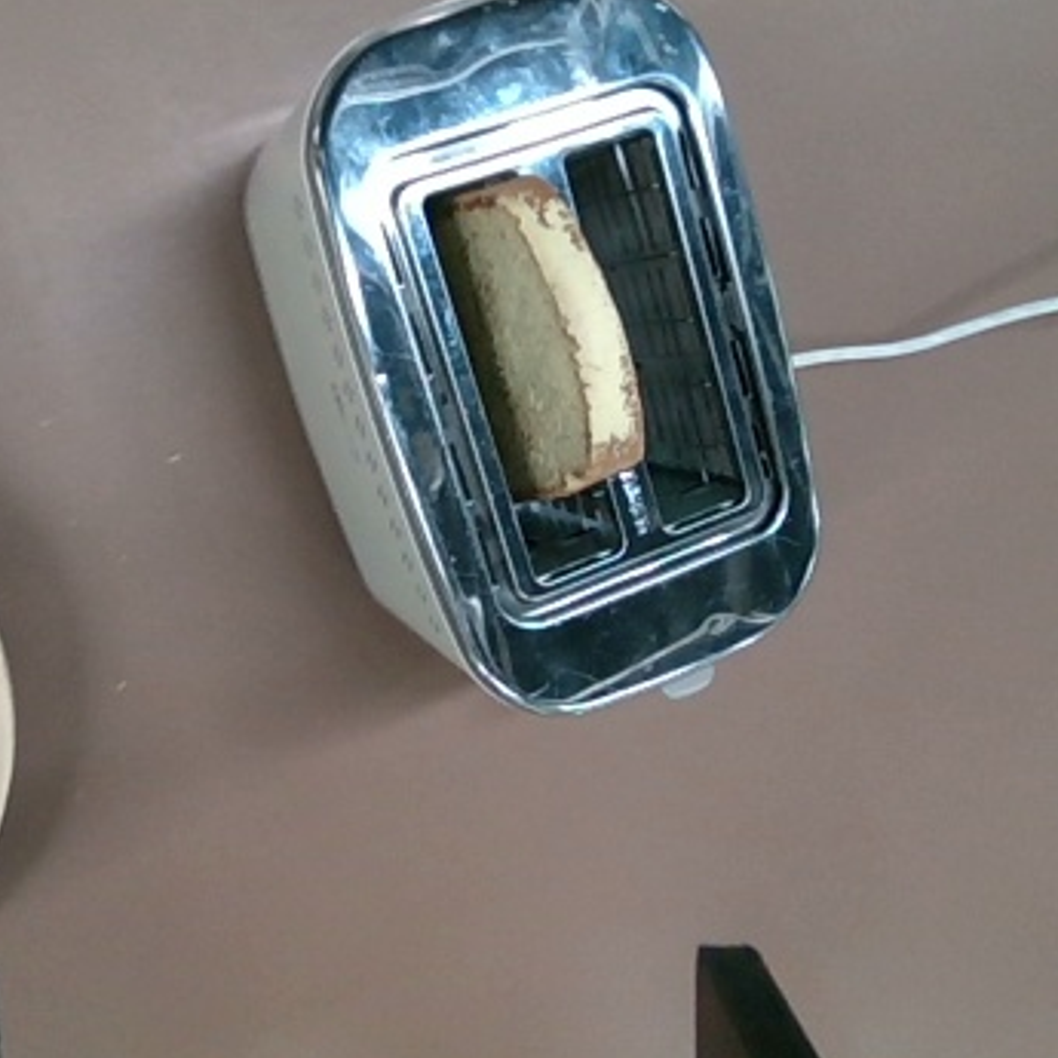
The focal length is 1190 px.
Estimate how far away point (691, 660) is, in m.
0.440
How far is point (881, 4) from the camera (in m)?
0.620
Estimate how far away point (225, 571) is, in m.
0.566
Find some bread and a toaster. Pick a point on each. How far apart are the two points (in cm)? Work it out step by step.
Bread: pixel (525, 280), depth: about 37.6 cm
Toaster: pixel (608, 593), depth: about 42.5 cm
Difference in the image plane: about 10.7 cm
Depth difference = 42.5 - 37.6 = 4.9 cm
Distance = sqrt(difference in the image plane^2 + depth difference^2) = sqrt(10.7^2 + 4.9^2) = 11.8 cm
